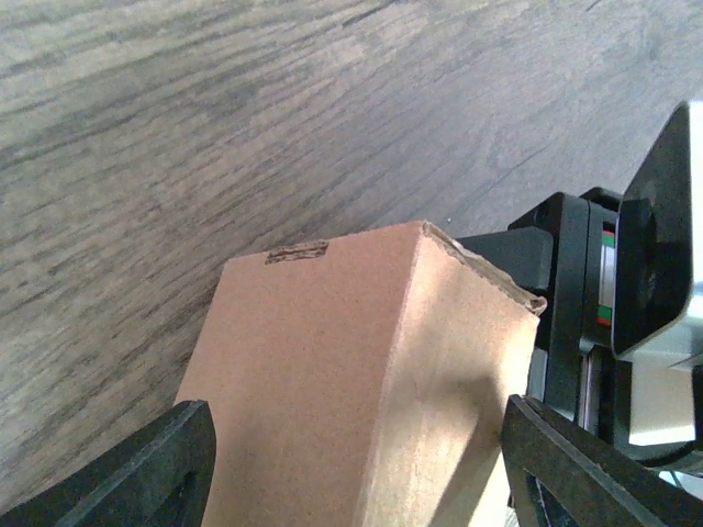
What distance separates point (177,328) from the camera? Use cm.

15.1 cm

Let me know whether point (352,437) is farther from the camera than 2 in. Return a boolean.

true

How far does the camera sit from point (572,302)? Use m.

0.121 m

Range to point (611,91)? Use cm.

29.6 cm

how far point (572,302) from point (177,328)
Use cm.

12.8 cm

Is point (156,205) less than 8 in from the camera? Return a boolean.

true

